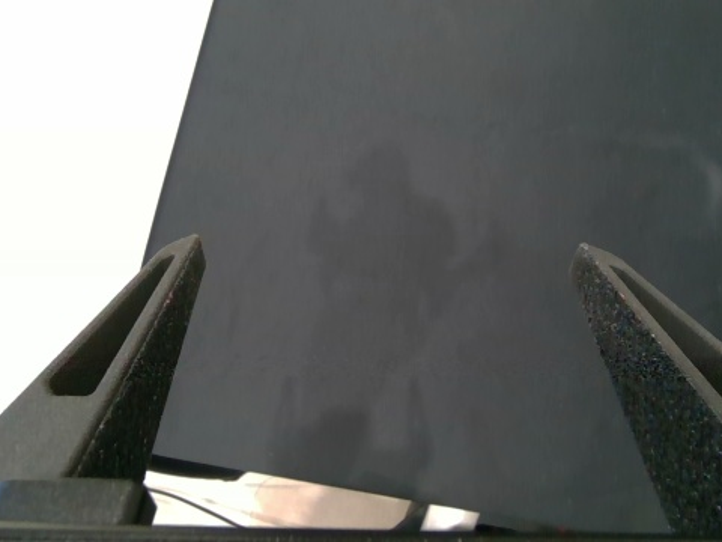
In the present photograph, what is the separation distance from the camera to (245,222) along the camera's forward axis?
1.475 ft

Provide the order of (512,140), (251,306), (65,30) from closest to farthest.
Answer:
(251,306) → (512,140) → (65,30)

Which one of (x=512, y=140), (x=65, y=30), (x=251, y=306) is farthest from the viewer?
(x=65, y=30)

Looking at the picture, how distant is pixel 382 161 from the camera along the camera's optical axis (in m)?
0.462

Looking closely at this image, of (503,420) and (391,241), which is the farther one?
(391,241)

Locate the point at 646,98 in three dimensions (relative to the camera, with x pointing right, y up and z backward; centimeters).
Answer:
(27.4, 16.6, -47.4)

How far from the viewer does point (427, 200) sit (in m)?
0.454

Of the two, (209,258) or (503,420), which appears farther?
(209,258)

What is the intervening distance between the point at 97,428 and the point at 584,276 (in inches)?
4.29

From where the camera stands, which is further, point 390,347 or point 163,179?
point 163,179

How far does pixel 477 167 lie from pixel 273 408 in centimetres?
28.6

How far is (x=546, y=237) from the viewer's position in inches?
17.53

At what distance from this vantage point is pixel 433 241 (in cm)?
44.6

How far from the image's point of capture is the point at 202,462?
1.330 ft

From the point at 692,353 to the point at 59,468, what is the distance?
10.6 cm

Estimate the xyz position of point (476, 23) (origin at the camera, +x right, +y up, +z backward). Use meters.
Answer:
(0.116, 0.250, -0.493)

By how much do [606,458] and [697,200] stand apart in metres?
0.246

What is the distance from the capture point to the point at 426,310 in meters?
0.432

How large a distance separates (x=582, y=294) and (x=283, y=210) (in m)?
0.358

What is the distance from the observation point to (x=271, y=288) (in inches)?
17.20

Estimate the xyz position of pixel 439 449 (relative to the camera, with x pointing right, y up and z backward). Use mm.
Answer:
(65, -148, -407)

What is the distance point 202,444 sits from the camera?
40.8 cm

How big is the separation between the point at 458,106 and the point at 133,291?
43.5 centimetres
